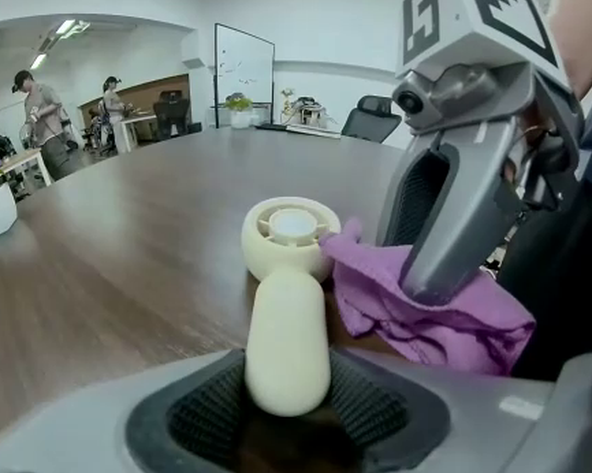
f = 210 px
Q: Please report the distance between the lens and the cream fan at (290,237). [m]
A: 0.12
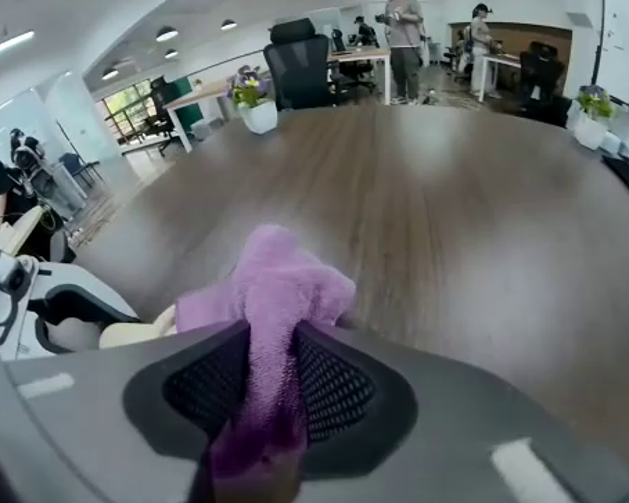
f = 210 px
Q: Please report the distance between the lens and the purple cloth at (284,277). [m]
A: 0.11
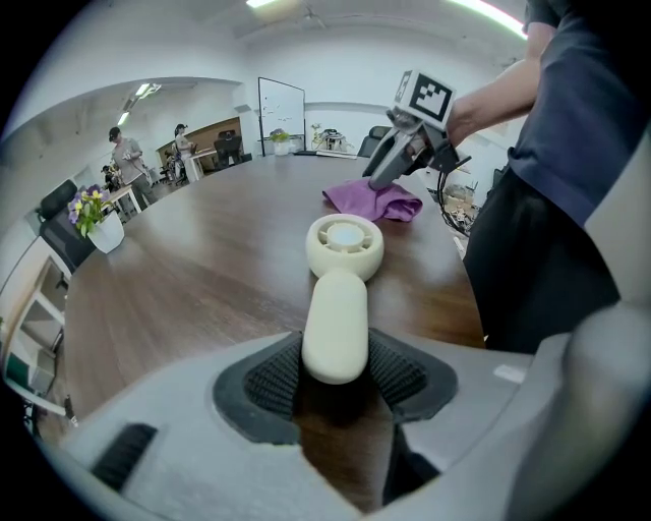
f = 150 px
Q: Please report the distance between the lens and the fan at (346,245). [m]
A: 0.12
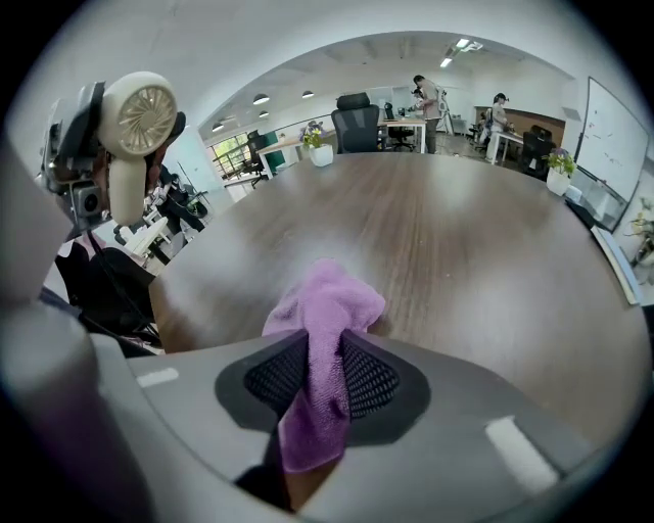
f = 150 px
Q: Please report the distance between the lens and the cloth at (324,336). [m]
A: 0.10
